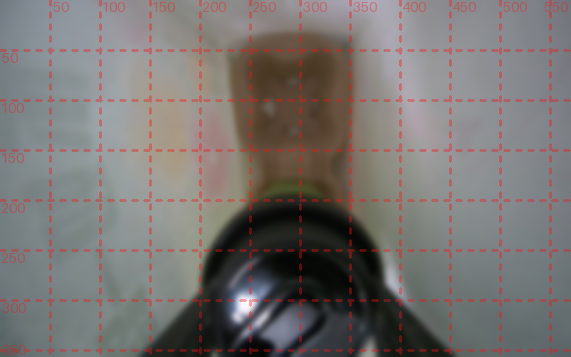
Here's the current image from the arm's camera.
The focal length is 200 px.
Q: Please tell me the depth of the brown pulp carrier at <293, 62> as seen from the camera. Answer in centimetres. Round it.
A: 18 centimeters
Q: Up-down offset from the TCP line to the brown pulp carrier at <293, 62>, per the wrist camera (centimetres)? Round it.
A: 9 centimeters up
